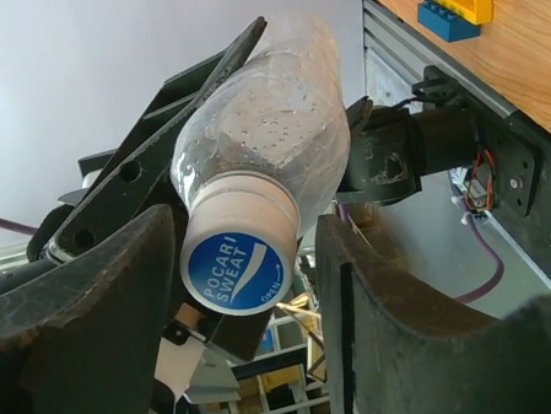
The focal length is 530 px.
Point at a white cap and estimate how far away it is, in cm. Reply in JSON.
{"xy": [242, 227], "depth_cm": 12.7}
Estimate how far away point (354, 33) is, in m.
0.770
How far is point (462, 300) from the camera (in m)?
0.643
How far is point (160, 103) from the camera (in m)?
0.257
